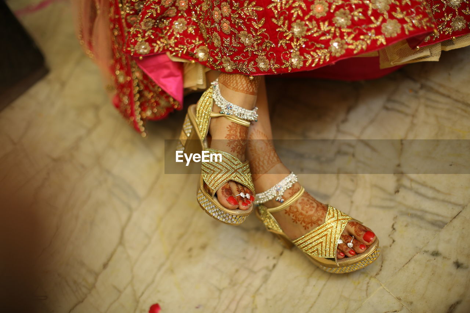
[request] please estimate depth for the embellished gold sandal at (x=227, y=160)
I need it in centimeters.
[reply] 65.4 cm
